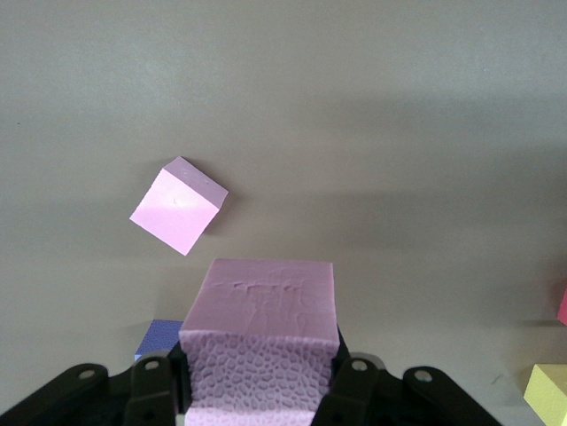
If the photo is trimmed a little at a time from the top, which of the bumpy pink foam cube at (182, 201) or the yellow block at (546, 390) gets cut off first? the bumpy pink foam cube
Would a block dropped immediately to the image-right of the bumpy pink foam cube at (182, 201) crowd the space between the bumpy pink foam cube at (182, 201) and the yellow block at (546, 390)? yes
